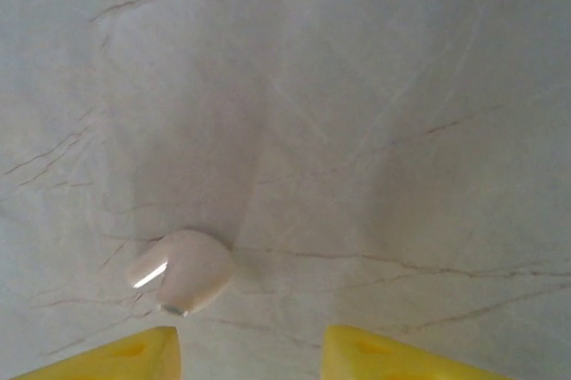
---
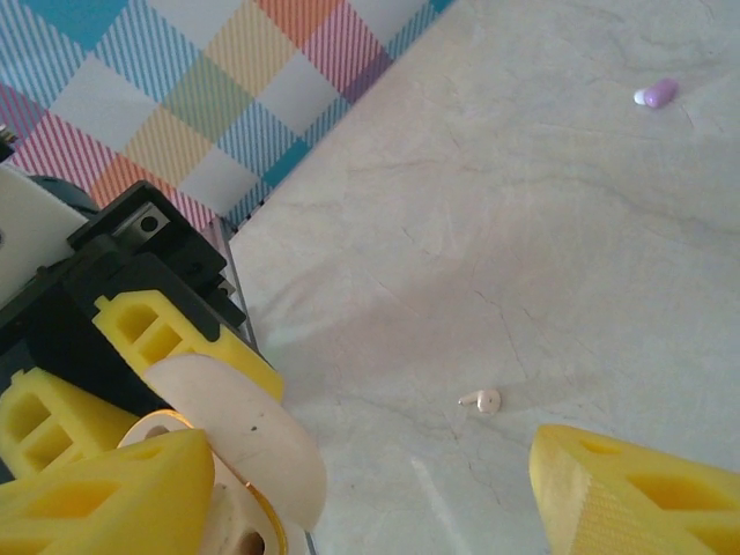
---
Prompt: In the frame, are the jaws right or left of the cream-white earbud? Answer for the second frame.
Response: Left

